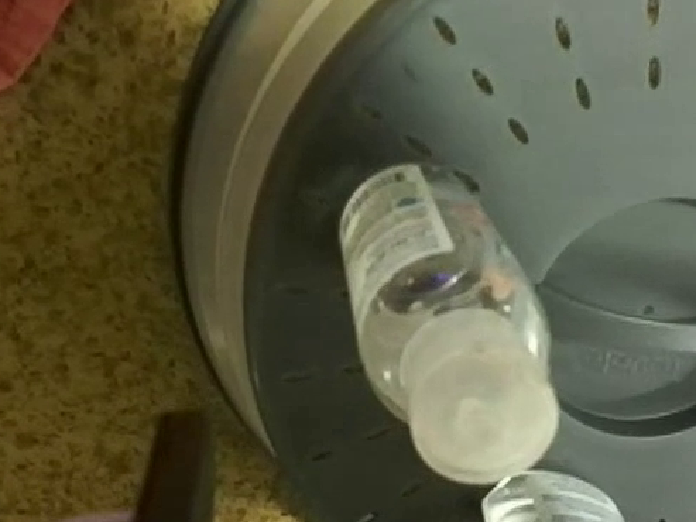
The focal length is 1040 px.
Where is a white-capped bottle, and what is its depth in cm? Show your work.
Position in the image: (451, 330)
Edge pixels: (359, 352), (534, 294)
Size in the image = √((534 − 359)² + (352 − 294)²) = 184 px
Physical size ≈ 3.3 cm
Distance = focal length × physical size ÷ size in the image = 1040 × 3.3 ÷ 184 = 18.7 cm
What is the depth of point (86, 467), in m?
0.37
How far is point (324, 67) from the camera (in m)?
0.24
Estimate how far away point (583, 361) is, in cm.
27.2
